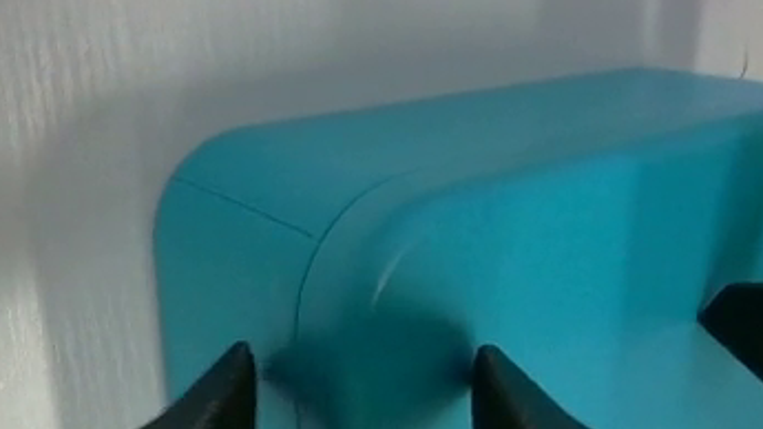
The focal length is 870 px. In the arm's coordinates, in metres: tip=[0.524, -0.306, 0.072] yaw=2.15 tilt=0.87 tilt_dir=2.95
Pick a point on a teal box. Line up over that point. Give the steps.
Teal box: pixel (558, 222)
Going straight down, the gripper lands at: (360, 367)
Error right in the picture ≈ 0.034 m
Error up in the picture ≈ 0.023 m
Picture right, in the arm's axes = (cos(yaw), sin(yaw)) = (cos(2.15), sin(2.15)) = (-0.547, 0.837)
Picture up, in the arm's axes = (-sin(yaw), cos(yaw)) = (-0.837, -0.547)
Move = error right × picture right + error up × picture up = 0.034 × (-0.547, 0.837) + 0.023 × (-0.837, -0.547) = (-0.038, 0.016) m
New position = tip + move = (0.524, -0.306) + (-0.038, 0.016) = (0.486, -0.290) m
Length of the move = √((-0.038)² + 0.016²) = 0.041 m
Lined up to begin with (within 0.02 m)? 0.041 ≥ 0.02, so no
